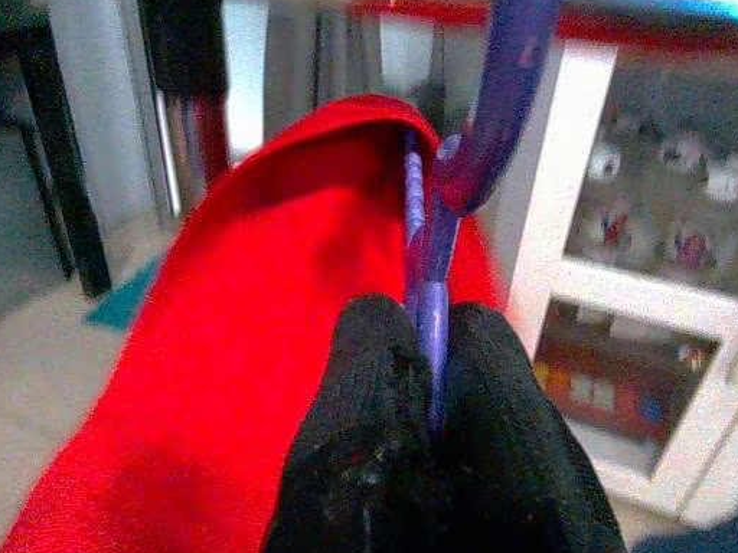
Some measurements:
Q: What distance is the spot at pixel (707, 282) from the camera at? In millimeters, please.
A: 771 mm
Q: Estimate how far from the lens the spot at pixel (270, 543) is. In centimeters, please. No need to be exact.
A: 6 cm
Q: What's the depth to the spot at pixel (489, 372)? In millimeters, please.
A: 73 mm
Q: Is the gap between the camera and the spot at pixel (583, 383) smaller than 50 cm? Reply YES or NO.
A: NO
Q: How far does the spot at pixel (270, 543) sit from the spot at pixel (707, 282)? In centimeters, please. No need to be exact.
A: 85 cm
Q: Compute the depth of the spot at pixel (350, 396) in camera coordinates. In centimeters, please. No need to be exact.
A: 7 cm
